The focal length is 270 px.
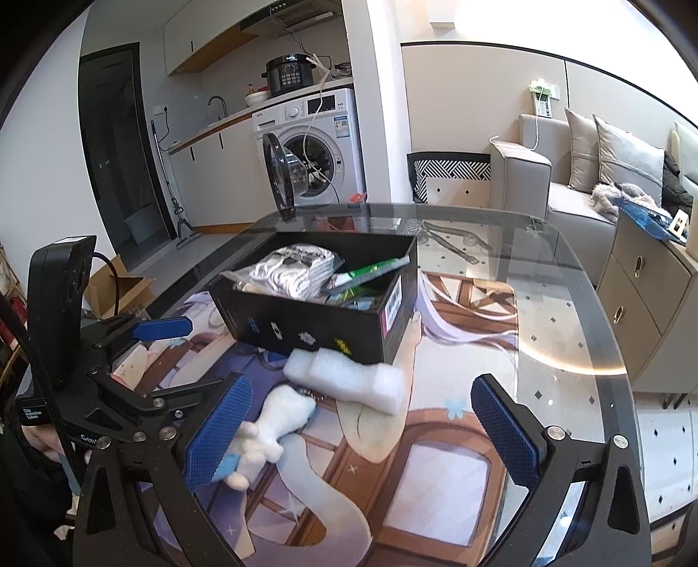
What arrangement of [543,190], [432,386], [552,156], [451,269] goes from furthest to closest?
[552,156] > [543,190] > [451,269] > [432,386]

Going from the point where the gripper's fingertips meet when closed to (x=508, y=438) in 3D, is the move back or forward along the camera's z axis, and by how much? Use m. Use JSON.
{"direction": "back", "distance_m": 0.054}

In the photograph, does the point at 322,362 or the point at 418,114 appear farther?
the point at 418,114

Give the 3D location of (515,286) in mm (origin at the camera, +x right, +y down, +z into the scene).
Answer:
(189, -19, 291)

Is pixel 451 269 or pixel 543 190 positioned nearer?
pixel 451 269

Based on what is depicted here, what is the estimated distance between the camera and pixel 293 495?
14.1 centimetres

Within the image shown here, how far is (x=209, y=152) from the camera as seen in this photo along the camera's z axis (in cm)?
150.1

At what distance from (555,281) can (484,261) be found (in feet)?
0.36

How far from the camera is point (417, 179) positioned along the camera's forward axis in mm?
1603

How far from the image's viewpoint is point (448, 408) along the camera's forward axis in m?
0.18

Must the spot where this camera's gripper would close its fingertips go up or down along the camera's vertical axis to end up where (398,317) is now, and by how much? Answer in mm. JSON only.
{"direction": "up", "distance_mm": 24}

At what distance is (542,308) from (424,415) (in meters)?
0.19

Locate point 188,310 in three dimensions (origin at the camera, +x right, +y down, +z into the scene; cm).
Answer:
(-25.5, 1.3, 33.4)

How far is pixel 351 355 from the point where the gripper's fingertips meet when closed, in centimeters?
7.4

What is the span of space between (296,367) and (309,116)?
4.305 feet

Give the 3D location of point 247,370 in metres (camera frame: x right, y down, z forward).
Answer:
(-0.110, 0.065, 0.236)

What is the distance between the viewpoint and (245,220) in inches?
71.23

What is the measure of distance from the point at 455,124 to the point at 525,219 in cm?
126.6

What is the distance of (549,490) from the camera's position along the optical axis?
0.135 feet

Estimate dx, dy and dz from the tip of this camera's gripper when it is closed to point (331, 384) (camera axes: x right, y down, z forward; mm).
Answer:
(-22, 21, 50)

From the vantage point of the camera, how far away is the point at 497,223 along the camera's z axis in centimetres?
46.4

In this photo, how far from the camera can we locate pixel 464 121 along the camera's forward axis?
1.27 metres

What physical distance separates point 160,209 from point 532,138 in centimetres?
286.4

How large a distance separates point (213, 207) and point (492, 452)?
230.3 cm

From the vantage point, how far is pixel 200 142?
1.46 metres

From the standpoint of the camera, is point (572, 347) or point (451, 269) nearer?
point (572, 347)

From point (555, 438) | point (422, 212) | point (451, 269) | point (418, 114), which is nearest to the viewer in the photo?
point (555, 438)
